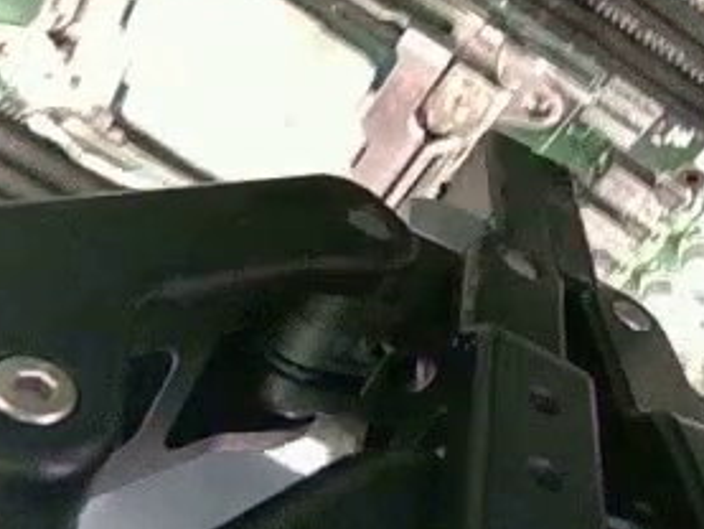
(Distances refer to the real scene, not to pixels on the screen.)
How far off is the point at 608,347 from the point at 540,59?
79 millimetres

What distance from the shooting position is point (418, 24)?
0.179 meters

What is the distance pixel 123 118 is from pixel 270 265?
0.388ft

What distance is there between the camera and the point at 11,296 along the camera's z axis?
81mm

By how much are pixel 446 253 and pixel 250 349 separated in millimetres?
28

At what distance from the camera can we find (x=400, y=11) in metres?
0.178

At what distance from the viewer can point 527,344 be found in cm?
9.8

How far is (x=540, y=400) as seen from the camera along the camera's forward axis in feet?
0.300

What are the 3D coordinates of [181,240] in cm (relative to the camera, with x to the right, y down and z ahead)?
(-1.6, -0.2, 9.7)

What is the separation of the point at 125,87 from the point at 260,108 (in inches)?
1.11

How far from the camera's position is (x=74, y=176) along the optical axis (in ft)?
0.753

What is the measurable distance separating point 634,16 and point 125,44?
95 mm

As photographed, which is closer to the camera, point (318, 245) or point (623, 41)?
point (318, 245)

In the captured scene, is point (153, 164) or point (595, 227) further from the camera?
point (153, 164)

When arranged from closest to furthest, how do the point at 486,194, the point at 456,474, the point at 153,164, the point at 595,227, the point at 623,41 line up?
the point at 456,474 → the point at 486,194 → the point at 623,41 → the point at 595,227 → the point at 153,164

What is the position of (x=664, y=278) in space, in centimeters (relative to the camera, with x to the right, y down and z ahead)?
(6.4, 0.3, 20.0)

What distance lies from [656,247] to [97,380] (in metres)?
0.146

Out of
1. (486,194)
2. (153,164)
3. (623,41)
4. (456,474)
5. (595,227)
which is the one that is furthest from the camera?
(153,164)

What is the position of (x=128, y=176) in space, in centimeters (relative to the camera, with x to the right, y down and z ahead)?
(-4.8, -1.9, 22.4)

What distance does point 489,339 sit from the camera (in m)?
0.096

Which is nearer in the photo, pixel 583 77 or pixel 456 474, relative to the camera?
pixel 456 474

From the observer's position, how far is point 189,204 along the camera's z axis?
0.102 metres

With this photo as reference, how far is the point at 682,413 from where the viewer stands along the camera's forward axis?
108 mm
